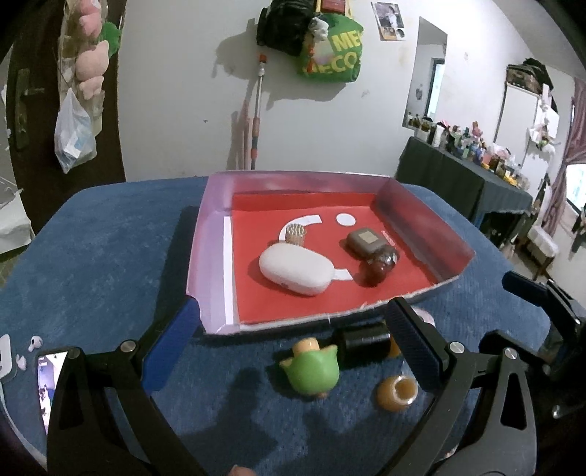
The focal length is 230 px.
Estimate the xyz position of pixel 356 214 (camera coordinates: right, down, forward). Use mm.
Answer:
(113, -35, 378)

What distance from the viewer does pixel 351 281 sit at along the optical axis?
256 mm

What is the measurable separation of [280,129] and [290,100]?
17.8cm

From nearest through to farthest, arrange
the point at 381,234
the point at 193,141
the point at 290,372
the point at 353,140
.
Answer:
the point at 290,372
the point at 381,234
the point at 193,141
the point at 353,140

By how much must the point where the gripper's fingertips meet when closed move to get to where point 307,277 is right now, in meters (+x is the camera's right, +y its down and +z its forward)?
(0.017, 0.009, 0.093)

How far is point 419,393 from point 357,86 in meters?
1.396

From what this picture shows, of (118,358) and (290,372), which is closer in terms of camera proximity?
(118,358)

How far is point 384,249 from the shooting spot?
26.9cm

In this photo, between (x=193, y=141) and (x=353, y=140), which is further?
(x=353, y=140)

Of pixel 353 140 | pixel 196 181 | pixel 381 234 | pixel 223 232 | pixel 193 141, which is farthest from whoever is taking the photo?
pixel 353 140

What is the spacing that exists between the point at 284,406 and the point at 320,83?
1323mm

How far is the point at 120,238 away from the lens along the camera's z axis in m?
0.263

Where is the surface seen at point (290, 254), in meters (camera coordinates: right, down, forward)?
(-0.001, 0.022, 0.247)

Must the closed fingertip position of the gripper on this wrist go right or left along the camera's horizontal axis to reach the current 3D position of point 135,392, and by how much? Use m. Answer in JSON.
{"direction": "left", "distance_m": 0.045}

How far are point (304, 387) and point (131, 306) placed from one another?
0.615ft

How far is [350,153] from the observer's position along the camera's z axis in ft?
4.378

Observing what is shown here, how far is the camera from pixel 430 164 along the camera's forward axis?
1178 millimetres

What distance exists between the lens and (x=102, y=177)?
2.619 feet

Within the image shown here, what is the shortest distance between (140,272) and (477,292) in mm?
469

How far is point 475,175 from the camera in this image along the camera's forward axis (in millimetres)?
859

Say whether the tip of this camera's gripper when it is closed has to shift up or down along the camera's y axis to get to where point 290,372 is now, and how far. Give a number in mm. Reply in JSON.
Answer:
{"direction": "down", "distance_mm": 68}

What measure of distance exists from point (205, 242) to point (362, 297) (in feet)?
0.653

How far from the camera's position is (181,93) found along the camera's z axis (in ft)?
2.966

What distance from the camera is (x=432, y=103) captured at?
1.220 m

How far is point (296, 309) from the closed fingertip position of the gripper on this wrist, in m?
0.095

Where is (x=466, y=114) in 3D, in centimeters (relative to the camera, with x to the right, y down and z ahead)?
(148.2, -101.8, 127.2)
